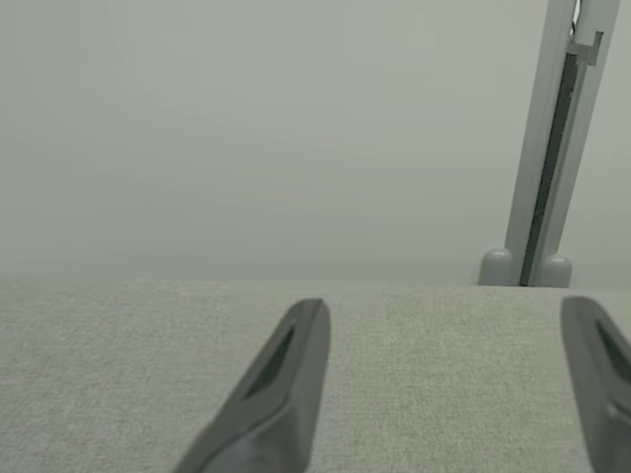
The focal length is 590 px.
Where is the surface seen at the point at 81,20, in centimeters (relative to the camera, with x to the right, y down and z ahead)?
(-21.9, -20.8, 64.0)

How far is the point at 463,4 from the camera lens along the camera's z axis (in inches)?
23.23

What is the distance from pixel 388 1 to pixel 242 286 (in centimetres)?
35.5

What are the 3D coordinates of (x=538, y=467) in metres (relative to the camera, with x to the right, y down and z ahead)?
(0.092, 0.098, 0.228)

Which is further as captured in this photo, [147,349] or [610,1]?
[610,1]

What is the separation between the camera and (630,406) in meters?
0.071

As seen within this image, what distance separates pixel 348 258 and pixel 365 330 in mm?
394

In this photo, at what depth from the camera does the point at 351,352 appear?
31.4 cm

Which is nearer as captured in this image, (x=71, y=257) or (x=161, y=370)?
(x=161, y=370)

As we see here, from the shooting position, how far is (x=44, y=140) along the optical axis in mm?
698

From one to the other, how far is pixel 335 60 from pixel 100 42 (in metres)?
0.228

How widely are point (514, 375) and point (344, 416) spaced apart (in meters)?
0.092

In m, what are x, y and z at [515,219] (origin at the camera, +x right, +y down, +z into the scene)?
(0.243, -0.023, 0.685)

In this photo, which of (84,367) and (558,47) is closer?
(84,367)

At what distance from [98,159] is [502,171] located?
0.444m

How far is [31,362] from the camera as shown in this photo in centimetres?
31.8

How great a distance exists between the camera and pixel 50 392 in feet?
0.965

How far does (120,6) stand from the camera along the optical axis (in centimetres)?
63.0

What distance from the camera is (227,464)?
7.2 centimetres

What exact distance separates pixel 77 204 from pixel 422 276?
40.0 centimetres

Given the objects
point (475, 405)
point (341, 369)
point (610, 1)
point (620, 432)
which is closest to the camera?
point (620, 432)

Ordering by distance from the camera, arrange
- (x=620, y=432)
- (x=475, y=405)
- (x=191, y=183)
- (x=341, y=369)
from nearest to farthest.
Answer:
(x=620, y=432) < (x=475, y=405) < (x=341, y=369) < (x=191, y=183)

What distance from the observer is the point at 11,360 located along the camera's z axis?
32.1 centimetres
